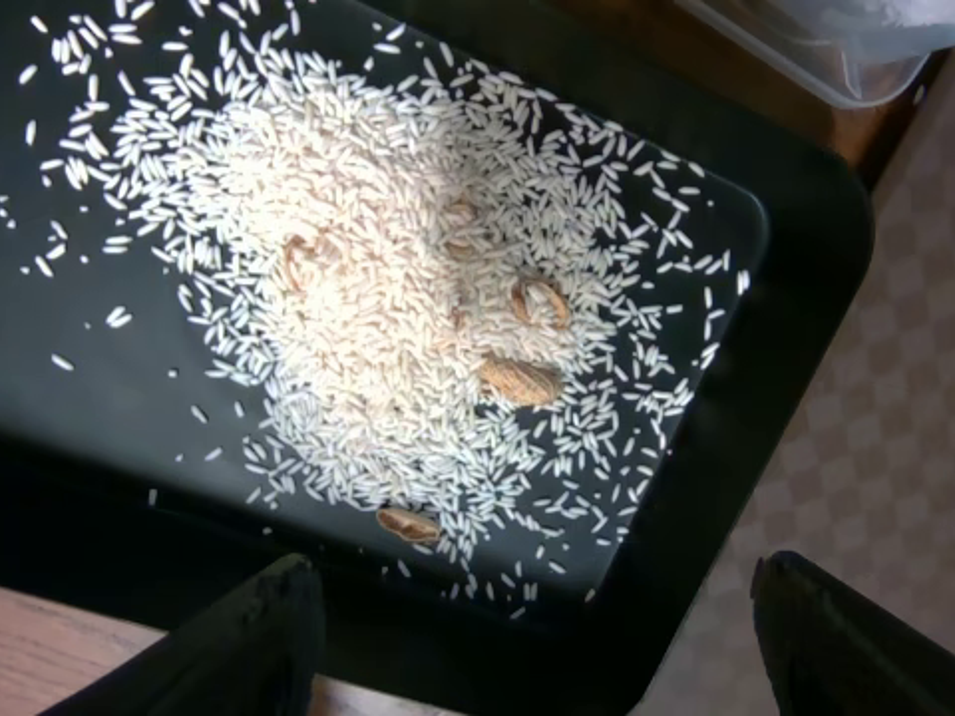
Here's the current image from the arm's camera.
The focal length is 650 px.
the black tray near (x=22, y=516) offset from gripper (L/R): Left by 14.6 centimeters
the black tray near (x=22, y=516) forward separation from the gripper tips along the gripper's pointing direction: 7.3 centimeters
